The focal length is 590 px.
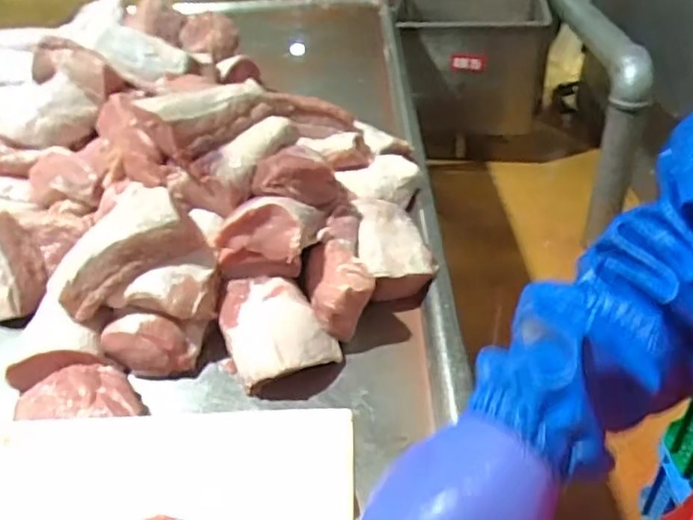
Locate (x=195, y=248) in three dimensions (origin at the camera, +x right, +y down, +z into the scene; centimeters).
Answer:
(-18.8, -1.4, 74.1)

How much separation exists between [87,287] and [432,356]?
0.415m

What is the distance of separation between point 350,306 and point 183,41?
2.767ft

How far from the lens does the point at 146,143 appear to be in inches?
32.68

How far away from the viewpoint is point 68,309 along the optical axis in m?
0.704

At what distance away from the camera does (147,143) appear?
32.67 inches

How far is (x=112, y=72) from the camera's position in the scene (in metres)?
1.094

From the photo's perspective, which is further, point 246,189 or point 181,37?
point 181,37

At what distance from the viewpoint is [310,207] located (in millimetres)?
796

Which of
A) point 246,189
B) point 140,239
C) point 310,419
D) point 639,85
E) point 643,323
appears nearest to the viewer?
point 643,323

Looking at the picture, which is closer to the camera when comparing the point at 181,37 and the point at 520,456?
the point at 520,456

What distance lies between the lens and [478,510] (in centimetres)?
27.2

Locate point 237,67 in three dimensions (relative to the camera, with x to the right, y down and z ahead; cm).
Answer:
(-23.4, -41.4, 128.1)

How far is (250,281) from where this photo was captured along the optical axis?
756 millimetres

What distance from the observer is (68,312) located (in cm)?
70.5

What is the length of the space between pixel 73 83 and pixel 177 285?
0.558 m

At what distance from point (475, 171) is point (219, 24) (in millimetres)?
1596

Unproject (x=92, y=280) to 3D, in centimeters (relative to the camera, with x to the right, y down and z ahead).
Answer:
(-29.8, 2.4, 69.8)

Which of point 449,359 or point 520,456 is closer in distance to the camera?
point 520,456

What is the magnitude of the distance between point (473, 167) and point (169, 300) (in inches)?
85.02

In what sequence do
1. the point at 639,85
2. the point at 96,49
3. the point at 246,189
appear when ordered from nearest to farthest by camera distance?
the point at 246,189, the point at 96,49, the point at 639,85

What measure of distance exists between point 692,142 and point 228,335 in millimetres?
534

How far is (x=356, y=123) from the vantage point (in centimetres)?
109.5
